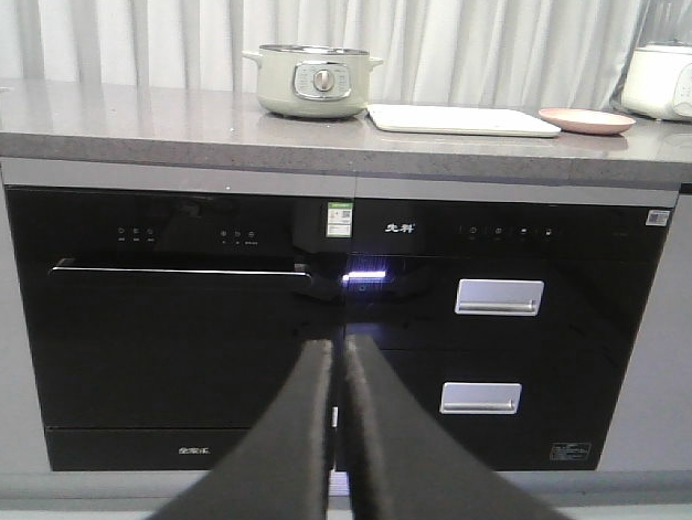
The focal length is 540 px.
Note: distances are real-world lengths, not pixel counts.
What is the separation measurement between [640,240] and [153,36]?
123.8cm

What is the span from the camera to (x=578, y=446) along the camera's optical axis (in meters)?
1.243

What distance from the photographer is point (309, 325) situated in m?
1.058

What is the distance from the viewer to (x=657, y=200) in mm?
1004

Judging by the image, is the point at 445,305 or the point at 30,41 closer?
the point at 445,305

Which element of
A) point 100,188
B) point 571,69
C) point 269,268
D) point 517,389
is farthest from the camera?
point 571,69

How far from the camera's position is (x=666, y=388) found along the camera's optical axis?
1.187 meters

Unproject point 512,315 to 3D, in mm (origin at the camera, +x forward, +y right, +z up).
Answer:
(1085, 327, -108)

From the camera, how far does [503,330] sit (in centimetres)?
109.9

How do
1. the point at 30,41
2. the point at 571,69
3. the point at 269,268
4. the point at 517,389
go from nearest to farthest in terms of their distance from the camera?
the point at 269,268 → the point at 517,389 → the point at 30,41 → the point at 571,69

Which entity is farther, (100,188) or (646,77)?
(646,77)

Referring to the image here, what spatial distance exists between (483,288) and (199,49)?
976mm

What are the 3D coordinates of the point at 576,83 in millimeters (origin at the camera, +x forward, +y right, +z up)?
(1518, 640, 491)

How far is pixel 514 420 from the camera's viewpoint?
1.198 metres

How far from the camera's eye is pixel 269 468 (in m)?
0.071

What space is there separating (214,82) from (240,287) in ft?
2.353

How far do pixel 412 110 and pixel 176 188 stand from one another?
2.023 ft

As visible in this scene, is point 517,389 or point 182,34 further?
point 182,34

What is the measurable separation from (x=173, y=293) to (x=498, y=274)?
60.8 centimetres

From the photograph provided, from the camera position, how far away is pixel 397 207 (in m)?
0.974

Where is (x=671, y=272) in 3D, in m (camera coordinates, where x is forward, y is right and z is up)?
(1.067, 0.623, -0.022)

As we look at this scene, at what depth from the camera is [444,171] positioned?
93.8 cm

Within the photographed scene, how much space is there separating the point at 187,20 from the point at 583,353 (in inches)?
49.08
